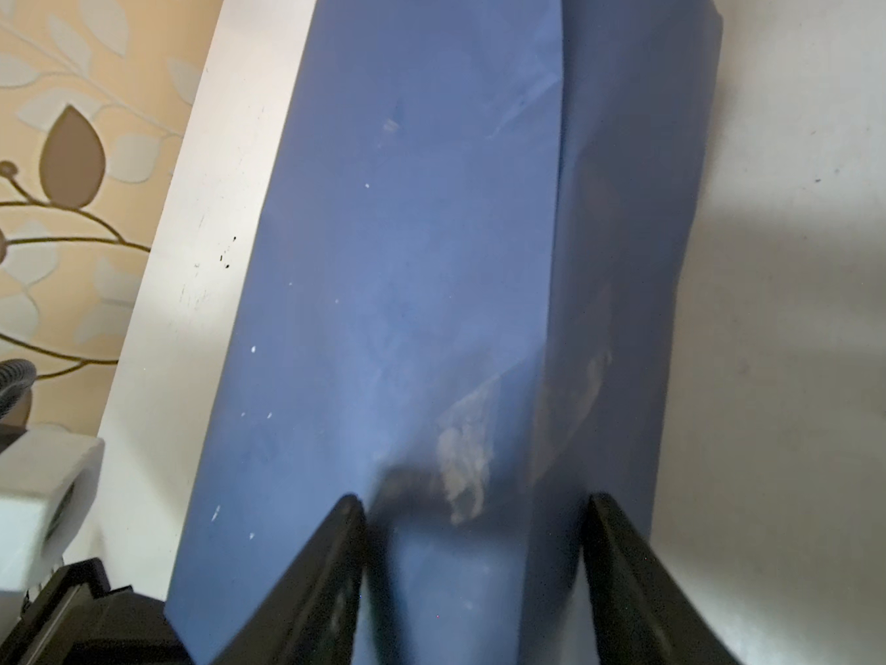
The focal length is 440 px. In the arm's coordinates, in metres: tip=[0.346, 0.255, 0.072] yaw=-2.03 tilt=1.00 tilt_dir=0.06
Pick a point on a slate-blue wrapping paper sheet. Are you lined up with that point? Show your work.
Slate-blue wrapping paper sheet: at (445, 377)
Going straight down, the gripper lands at: (470, 519)
Error right in the image: about 0.002 m
Error up in the image: about 0.027 m
Image right, in the arm's axes = (cos(yaw), sin(yaw)) = (cos(-2.03), sin(-2.03)) = (-0.443, -0.896)
Image up, in the arm's axes = (-sin(yaw), cos(yaw)) = (0.896, -0.443)
Move = error right * image right + error up * image up = 0.002 * (-0.443, -0.896) + 0.027 * (0.896, -0.443) = (0.023, -0.014) m
New position = tip + move = (0.346, 0.255) + (0.023, -0.014) = (0.369, 0.241) m
Length of the move = sqrt(0.023^2 + (-0.014)^2) = 0.027 m
Lined up (within 0.02 m)? 0.027 >= 0.02, so no
